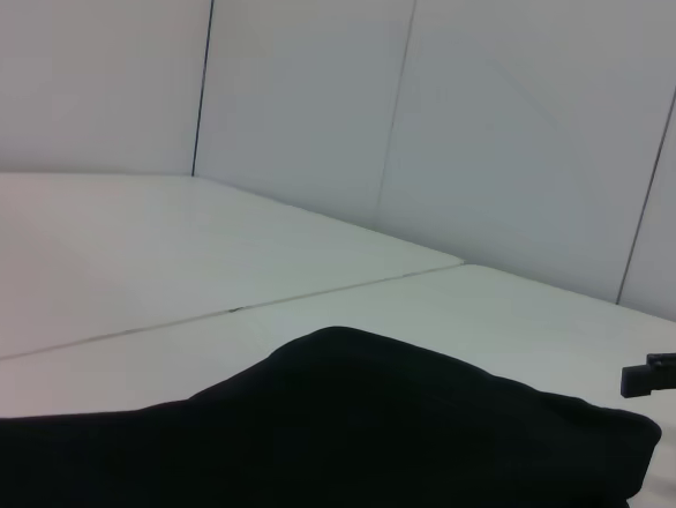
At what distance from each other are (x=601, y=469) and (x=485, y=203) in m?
0.584

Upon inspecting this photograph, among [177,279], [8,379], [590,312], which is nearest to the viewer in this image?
[8,379]

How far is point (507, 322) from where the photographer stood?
0.705m

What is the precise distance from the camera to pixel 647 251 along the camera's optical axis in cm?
85.0

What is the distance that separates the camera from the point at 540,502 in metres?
0.366

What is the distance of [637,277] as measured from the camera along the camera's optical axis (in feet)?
2.819

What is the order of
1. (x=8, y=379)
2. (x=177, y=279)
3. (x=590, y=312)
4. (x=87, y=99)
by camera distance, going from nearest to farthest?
(x=8, y=379), (x=177, y=279), (x=590, y=312), (x=87, y=99)

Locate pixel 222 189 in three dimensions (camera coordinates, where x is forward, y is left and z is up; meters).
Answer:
(1.143, 0.188, 0.104)

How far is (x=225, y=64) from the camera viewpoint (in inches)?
45.86

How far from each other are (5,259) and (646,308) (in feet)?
2.321

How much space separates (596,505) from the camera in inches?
14.78

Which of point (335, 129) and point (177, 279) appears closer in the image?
point (177, 279)

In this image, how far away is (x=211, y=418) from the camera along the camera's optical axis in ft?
1.293

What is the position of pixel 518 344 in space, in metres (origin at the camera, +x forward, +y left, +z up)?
(0.640, -0.164, -0.083)

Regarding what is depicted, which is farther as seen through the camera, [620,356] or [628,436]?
[620,356]

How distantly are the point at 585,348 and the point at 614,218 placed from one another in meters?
0.262

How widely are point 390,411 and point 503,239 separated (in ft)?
1.823

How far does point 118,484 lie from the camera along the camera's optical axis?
327 millimetres

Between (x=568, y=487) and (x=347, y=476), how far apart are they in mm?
120

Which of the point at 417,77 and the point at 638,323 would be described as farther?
the point at 417,77

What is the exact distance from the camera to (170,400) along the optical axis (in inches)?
16.48

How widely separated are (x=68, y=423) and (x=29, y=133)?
27.60 inches

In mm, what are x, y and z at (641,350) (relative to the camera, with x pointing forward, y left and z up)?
(691, -297, -94)
